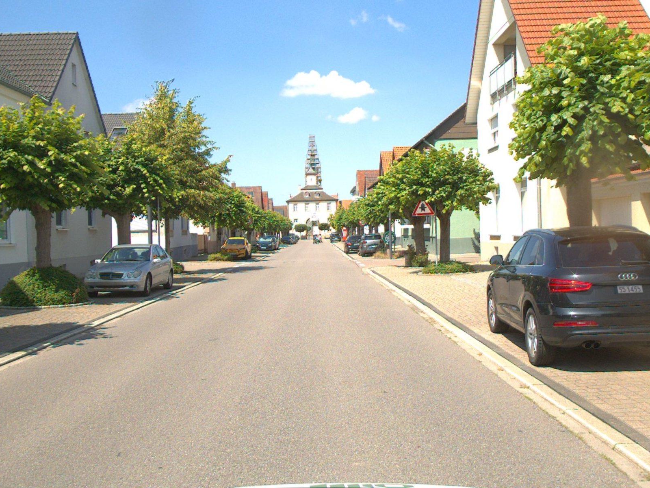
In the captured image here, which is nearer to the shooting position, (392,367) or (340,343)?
(392,367)

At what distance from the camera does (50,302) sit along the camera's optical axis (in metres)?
15.7

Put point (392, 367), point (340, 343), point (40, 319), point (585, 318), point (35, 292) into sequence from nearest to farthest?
point (585, 318)
point (392, 367)
point (340, 343)
point (40, 319)
point (35, 292)

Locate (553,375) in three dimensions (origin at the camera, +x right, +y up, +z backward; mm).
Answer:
(2525, -1391, -7264)

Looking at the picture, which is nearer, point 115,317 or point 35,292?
point 115,317

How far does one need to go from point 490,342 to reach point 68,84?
22335 millimetres

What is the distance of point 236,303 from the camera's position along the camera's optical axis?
51.7 ft

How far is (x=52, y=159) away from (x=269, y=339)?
8300 mm

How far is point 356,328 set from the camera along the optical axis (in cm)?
1127

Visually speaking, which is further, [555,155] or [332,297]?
[332,297]

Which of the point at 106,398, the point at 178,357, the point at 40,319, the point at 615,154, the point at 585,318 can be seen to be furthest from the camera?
the point at 40,319

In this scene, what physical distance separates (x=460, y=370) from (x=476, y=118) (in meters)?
25.8

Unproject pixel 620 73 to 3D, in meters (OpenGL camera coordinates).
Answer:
(4.77, 2.61, -10.55)

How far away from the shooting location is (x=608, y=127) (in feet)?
32.7

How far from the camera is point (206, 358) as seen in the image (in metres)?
8.58

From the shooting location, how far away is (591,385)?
672 cm

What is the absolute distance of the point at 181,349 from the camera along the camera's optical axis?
945 centimetres

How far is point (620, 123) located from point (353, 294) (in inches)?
351

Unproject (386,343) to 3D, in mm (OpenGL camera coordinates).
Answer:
(905, -1389, -9654)

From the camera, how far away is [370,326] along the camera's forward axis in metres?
11.5

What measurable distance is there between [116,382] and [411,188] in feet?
56.8

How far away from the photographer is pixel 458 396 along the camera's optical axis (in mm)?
6490

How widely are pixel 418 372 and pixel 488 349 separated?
1916mm
